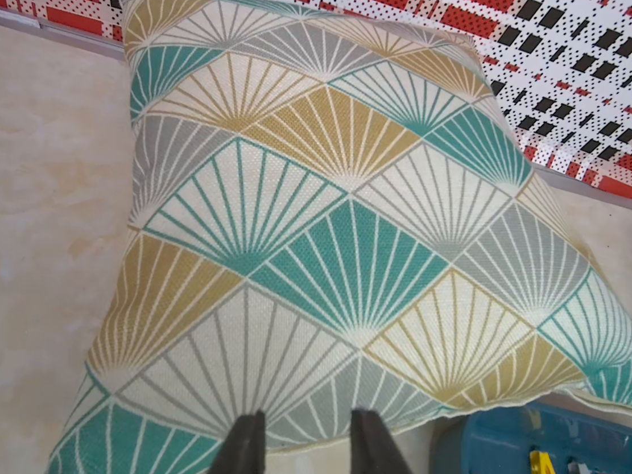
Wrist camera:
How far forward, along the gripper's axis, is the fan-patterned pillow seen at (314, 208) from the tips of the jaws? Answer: 13.2 centimetres.
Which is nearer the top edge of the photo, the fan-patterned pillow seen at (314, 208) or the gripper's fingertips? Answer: The fan-patterned pillow seen at (314, 208).
